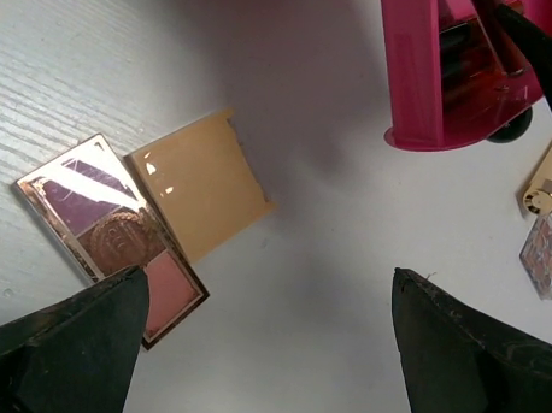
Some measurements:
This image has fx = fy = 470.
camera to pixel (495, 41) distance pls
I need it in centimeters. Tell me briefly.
Close to 21.6 centimetres.

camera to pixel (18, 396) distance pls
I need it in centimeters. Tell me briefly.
Estimated at 7.8 centimetres.

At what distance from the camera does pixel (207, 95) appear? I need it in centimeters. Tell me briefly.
Estimated at 28.0 centimetres.

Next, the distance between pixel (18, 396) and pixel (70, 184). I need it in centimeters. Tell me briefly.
roughly 16.6 centimetres

